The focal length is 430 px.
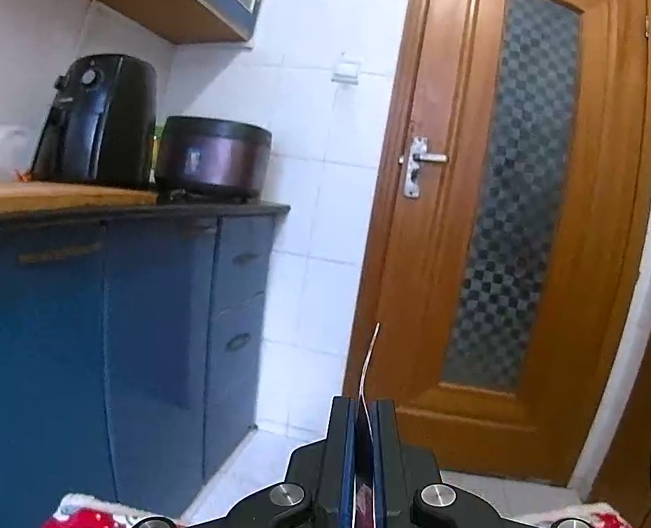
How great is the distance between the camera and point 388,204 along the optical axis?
123.3cm

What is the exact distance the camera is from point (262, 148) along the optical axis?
3.579ft

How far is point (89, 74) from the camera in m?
0.71

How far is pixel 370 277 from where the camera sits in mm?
1268

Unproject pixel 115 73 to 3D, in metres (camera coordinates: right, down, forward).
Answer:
(-0.420, -0.381, 0.726)

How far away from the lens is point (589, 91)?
107.1cm

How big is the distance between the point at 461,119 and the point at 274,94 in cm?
57.2

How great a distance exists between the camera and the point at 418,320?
4.117 ft

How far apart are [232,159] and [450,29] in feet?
2.49

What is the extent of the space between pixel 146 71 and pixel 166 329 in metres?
0.54

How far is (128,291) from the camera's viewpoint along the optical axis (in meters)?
0.66

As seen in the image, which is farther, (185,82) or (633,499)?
(185,82)

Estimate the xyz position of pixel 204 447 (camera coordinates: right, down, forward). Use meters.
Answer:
(-0.324, 0.470, 1.024)

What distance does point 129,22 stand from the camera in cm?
96.4

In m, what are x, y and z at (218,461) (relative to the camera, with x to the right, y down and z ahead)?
(-0.319, 0.558, 1.122)

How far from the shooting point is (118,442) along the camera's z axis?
655 millimetres

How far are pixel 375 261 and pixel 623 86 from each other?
985mm

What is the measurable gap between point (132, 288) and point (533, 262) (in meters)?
1.06

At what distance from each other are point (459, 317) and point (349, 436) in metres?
1.21

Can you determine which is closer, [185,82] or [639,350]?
[639,350]
